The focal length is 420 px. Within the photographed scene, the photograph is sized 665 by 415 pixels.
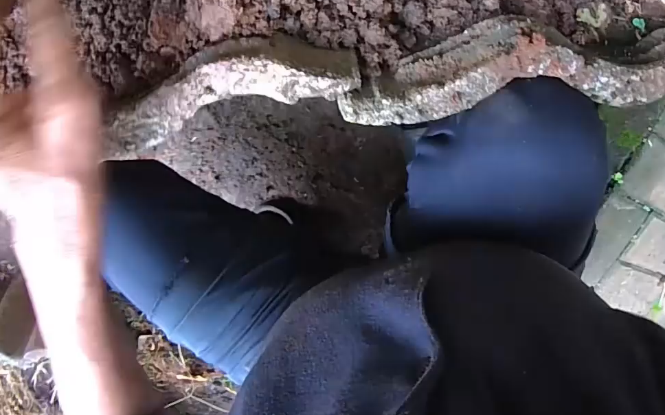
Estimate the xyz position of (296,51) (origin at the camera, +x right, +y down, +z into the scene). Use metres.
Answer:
(-0.022, -0.086, 0.223)

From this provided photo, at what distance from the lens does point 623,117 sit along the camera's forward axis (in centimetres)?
50.4

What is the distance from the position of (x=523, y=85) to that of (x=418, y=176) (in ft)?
0.324

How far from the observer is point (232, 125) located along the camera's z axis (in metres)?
0.564

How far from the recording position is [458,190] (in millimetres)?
246

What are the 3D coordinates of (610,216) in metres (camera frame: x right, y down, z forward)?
(0.426, 0.011, 0.552)

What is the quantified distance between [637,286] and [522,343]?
2.231 ft

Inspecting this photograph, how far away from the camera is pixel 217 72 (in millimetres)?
203

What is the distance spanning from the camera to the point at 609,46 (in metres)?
0.244

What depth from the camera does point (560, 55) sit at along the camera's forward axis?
0.663ft

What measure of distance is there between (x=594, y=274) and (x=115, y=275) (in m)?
0.718

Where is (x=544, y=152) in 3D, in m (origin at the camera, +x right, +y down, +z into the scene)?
(0.112, -0.031, 0.205)

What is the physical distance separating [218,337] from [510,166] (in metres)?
0.323

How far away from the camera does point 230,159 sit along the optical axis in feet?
1.947

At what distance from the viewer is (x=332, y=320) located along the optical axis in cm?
23.6

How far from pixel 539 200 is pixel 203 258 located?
0.293m

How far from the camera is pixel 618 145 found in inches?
20.32
